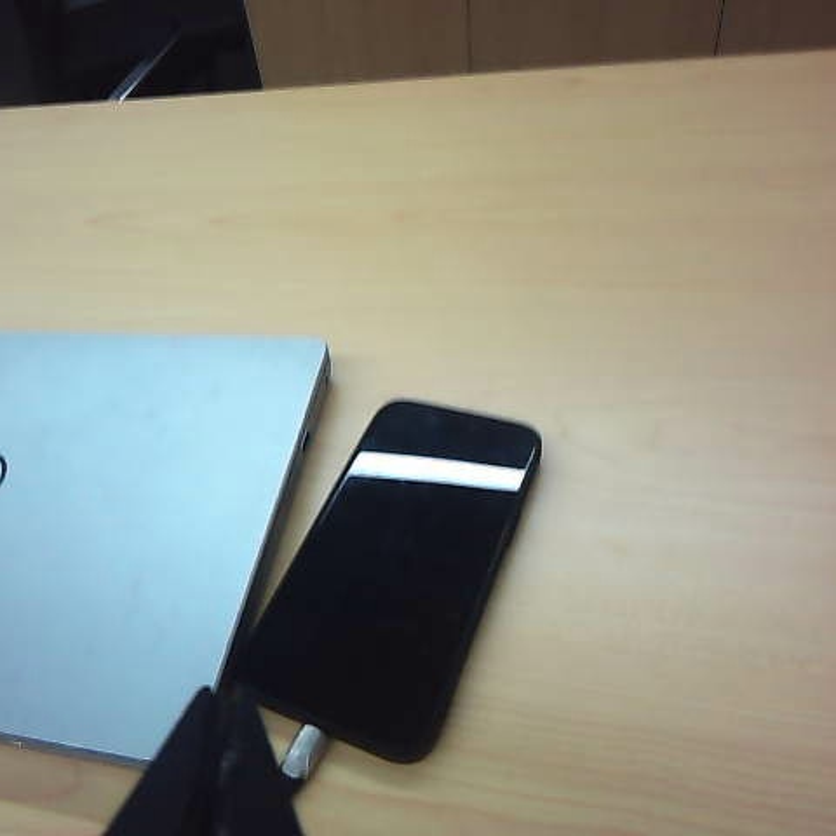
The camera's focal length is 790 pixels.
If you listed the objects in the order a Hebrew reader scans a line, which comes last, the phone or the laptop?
The laptop.
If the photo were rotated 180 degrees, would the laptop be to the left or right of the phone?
Right.
